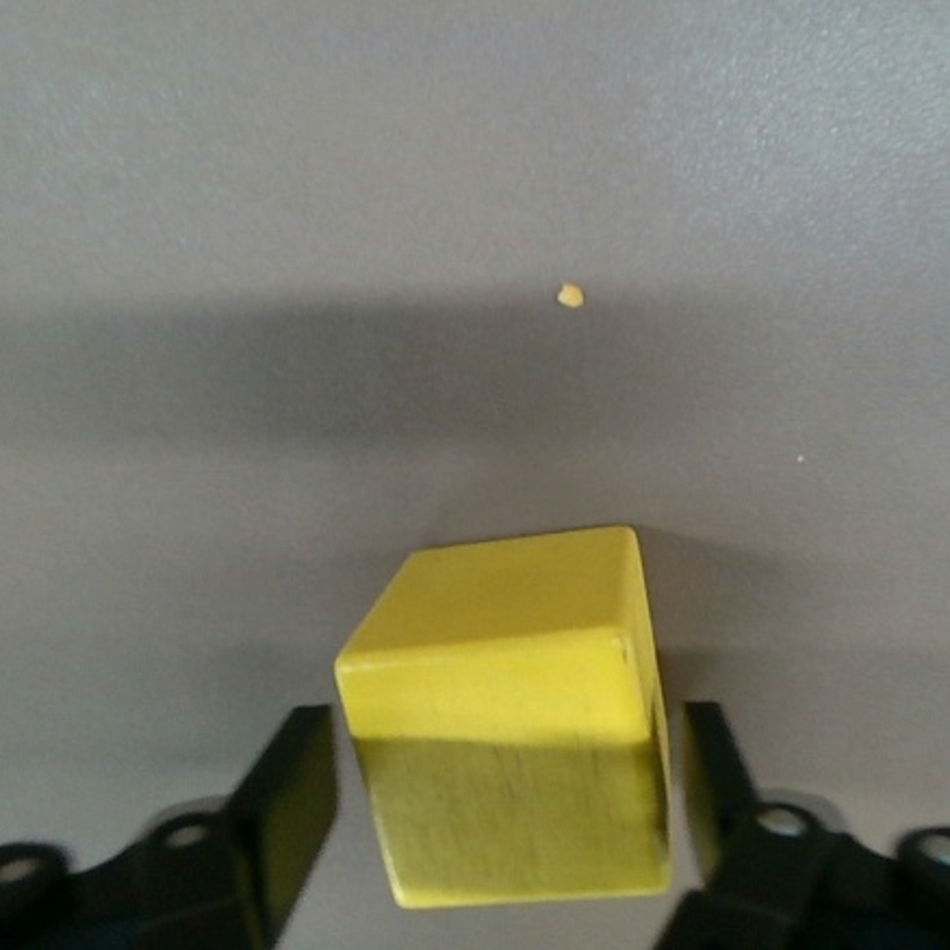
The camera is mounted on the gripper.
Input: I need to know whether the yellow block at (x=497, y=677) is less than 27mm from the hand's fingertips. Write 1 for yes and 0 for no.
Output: 0
